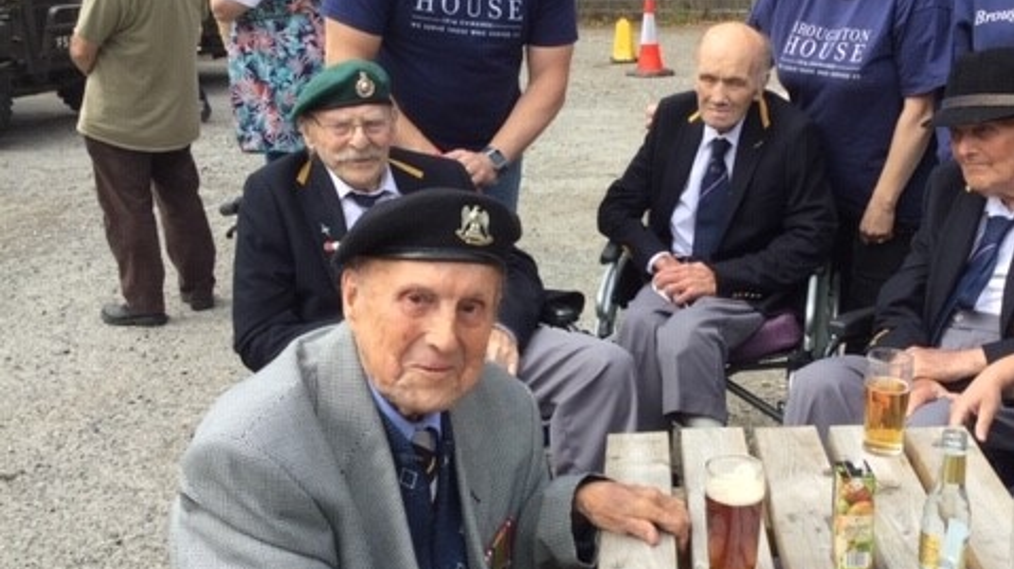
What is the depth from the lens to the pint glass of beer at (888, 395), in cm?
265.8
